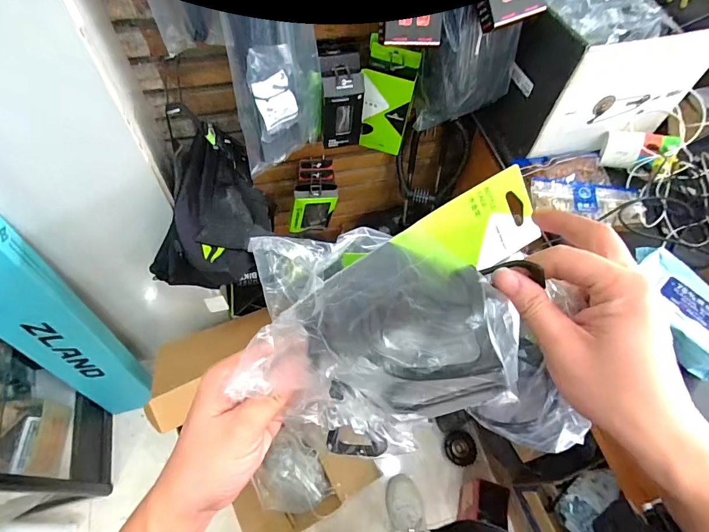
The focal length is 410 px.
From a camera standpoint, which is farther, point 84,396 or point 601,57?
point 84,396

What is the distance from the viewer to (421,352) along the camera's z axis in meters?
0.212

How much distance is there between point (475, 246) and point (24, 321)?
102.8cm

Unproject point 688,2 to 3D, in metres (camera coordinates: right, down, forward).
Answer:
(0.598, -0.471, 0.727)

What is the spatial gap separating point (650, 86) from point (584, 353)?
2.387ft

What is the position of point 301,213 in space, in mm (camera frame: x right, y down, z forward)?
(-126, -126, 973)

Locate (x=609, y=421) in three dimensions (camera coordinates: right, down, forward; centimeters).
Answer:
(14.0, 8.5, 22.3)

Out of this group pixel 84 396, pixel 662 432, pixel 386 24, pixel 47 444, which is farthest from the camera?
pixel 84 396

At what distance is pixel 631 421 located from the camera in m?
0.215

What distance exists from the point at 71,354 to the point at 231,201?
65.4 centimetres

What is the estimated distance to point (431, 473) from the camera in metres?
1.334

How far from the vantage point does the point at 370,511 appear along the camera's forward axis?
4.055 feet

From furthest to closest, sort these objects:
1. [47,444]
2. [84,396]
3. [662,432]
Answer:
[84,396] > [47,444] > [662,432]

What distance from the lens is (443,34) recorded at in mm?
653

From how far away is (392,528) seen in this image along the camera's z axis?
1.195 m

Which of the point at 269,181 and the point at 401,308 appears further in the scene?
the point at 269,181

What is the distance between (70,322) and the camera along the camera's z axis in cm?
96.8

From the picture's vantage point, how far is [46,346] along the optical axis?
0.982 m

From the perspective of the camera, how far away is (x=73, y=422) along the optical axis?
44.87 inches

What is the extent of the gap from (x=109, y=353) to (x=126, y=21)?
2.776ft

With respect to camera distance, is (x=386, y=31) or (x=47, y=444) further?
(x=47, y=444)

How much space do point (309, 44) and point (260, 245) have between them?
1.534 feet

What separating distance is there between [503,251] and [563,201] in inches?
19.12
